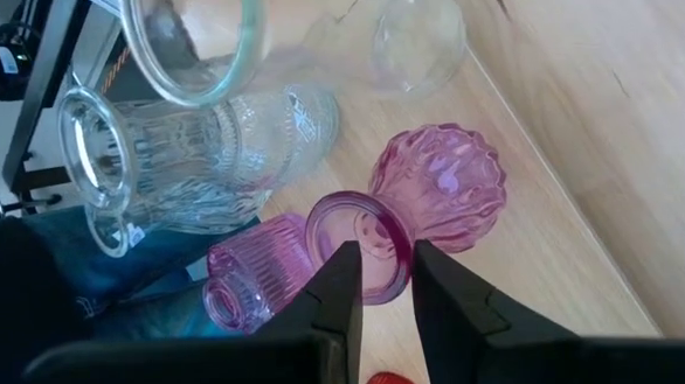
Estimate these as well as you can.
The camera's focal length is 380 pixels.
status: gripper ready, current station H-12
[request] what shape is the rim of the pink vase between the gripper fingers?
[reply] round, like a ring
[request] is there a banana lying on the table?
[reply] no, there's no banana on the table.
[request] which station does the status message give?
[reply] station H-12
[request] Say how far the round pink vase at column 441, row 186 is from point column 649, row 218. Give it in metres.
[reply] Approx. 0.153 m.
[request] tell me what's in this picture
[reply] a black gripper is over a light wooden table holding several clear and pink glass vases, with someone in jeans at the table's edge.
